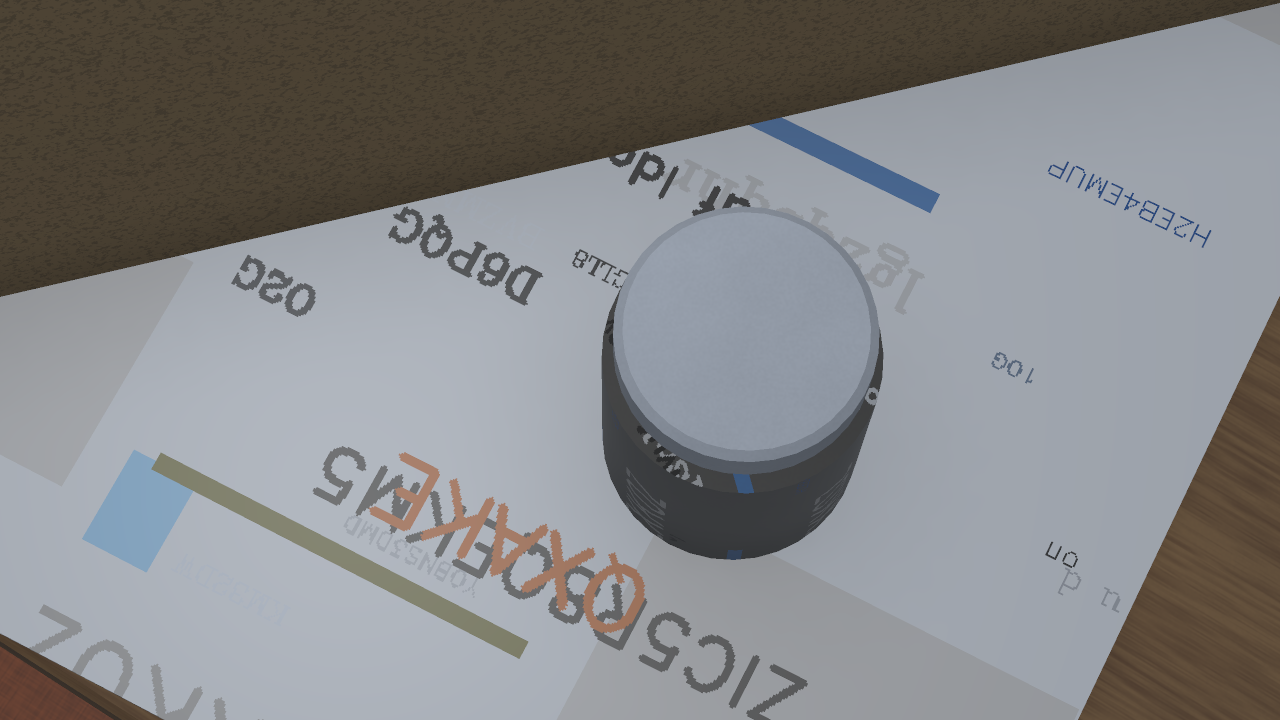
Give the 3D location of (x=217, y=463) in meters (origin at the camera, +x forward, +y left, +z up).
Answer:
(0.705, 0.103, -0.025)

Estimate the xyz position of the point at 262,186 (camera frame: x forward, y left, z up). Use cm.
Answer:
(68.8, 9.0, 4.1)

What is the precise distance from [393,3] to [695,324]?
3.66 inches

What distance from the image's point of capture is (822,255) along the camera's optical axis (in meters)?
0.622

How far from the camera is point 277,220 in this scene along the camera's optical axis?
0.713 metres

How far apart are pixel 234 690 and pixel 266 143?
132 mm

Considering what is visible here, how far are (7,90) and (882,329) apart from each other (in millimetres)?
229

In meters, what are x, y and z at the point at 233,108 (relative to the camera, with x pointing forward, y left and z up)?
(0.638, 0.090, 0.055)

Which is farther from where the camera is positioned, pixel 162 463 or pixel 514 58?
pixel 162 463

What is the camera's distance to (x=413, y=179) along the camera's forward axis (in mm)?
709

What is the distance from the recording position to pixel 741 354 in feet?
2.019

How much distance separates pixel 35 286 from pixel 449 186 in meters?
0.105

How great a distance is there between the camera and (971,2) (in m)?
0.687

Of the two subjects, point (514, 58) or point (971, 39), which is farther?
point (971, 39)

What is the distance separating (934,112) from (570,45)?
0.121 metres

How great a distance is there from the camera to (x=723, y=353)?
0.615m

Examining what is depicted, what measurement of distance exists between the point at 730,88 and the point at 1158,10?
11.2cm

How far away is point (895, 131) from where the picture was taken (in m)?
0.730

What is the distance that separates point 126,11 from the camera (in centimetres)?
57.7

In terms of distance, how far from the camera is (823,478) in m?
0.639
